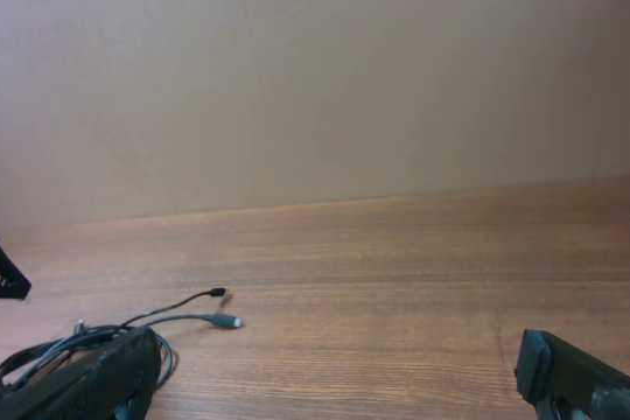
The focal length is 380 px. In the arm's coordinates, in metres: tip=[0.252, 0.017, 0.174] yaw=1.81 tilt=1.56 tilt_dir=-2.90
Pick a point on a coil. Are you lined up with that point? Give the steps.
Coil: pixel (46, 349)
Going straight down, the gripper lands: below the picture
Offset right in the picture ~ -0.337 m
Offset up in the picture ~ 0.211 m
Picture right, in the arm's axes = (cos(yaw), sin(yaw)) = (cos(1.81), sin(1.81)) = (-0.237, 0.972)
Picture up, in the arm's axes = (-sin(yaw), cos(yaw)) = (-0.972, -0.237)
Move = offset right * picture right + offset up * picture up = -0.337 * (-0.237, 0.972) + 0.211 * (-0.972, -0.237) = (-0.125, -0.378) m
New position = tip + move = (0.252, 0.017) + (-0.125, -0.378) = (0.127, -0.361) m
Distance to move = sqrt((-0.125)**2 + (-0.378)**2) = 0.398 m
Lined up (within 0.02 m)? 0.398 >= 0.02, so no
